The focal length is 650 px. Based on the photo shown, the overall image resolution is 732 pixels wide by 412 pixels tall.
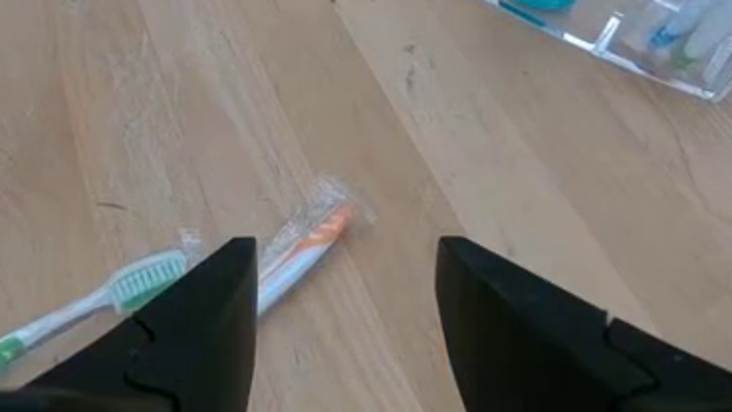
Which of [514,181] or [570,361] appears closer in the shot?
[570,361]

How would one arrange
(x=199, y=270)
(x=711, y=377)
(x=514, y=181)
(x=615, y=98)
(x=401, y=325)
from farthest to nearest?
1. (x=615, y=98)
2. (x=514, y=181)
3. (x=401, y=325)
4. (x=199, y=270)
5. (x=711, y=377)

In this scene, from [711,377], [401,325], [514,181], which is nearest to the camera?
[711,377]

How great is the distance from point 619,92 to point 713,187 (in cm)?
5.7

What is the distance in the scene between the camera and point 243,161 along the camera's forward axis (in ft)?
0.90

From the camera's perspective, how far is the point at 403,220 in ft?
0.88

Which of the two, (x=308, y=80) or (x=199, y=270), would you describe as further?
(x=308, y=80)

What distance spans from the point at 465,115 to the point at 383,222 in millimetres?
68

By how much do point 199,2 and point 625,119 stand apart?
213mm

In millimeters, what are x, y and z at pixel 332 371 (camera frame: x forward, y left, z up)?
(235, 13, -59)

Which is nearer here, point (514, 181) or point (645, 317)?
point (645, 317)

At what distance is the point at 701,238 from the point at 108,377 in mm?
269

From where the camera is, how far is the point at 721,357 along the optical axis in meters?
0.25

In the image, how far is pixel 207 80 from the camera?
0.29 meters

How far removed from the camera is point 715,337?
0.26 metres

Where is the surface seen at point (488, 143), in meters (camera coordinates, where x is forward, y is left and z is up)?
(0.290, -0.053, 0.028)

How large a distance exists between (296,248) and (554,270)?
0.10 metres

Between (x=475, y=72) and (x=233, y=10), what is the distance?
12.5cm

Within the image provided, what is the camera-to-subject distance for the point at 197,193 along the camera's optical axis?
0.26m

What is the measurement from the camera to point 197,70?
0.968 ft

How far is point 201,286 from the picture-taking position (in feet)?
0.27

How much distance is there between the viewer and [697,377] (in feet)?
0.22

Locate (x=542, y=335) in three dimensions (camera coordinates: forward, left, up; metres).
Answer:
(0.075, -0.019, -0.014)
